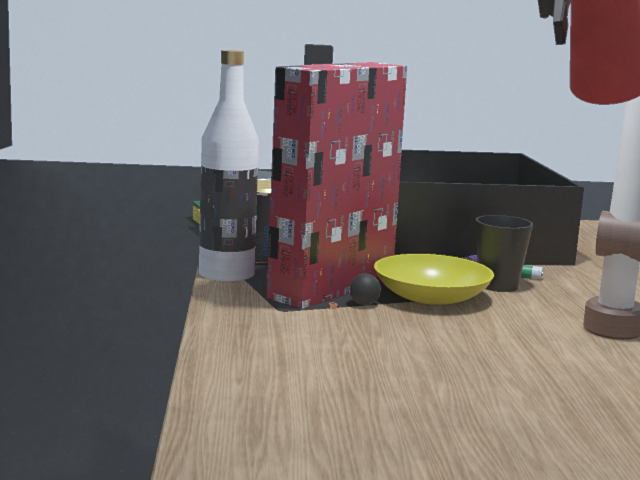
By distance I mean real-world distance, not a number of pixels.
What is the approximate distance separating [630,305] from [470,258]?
0.303 m

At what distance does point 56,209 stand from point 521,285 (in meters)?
3.717

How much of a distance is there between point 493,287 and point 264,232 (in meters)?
0.326

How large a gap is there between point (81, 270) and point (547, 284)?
8.883ft

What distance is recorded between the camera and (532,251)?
1.494m

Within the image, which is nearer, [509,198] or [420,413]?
[420,413]

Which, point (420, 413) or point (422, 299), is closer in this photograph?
point (420, 413)

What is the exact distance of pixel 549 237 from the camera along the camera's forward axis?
58.71 inches

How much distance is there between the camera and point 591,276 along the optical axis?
1.455 m

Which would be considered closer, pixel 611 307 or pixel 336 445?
pixel 336 445

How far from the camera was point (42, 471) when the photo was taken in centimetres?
227.2

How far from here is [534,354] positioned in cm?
112.8

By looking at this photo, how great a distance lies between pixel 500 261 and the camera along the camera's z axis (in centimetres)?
134.1

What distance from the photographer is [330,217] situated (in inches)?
49.26

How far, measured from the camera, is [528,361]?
1.105m

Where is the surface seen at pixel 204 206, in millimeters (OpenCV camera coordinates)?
(-153, -44, 1333)

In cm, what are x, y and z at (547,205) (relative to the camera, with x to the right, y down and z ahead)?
(33.5, -5.1, 147.8)
